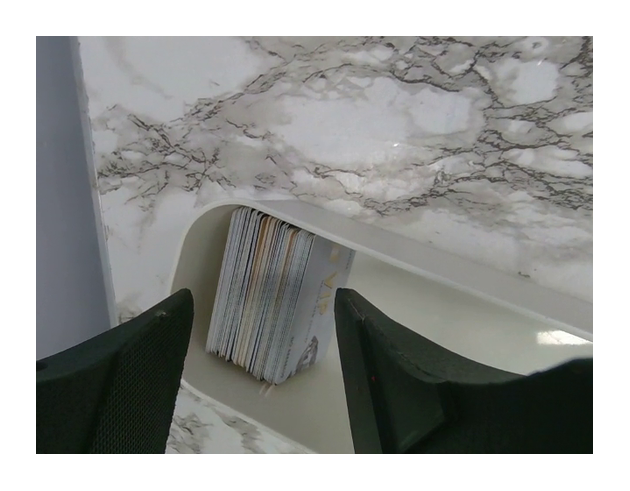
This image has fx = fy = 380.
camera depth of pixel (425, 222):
22.5 centimeters
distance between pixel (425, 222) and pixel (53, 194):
28.0 centimeters
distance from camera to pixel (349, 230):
19.3 centimeters
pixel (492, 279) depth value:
19.8 centimeters
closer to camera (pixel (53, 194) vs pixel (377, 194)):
pixel (377, 194)
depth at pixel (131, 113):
26.5 centimeters
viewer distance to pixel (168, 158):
26.2 centimeters
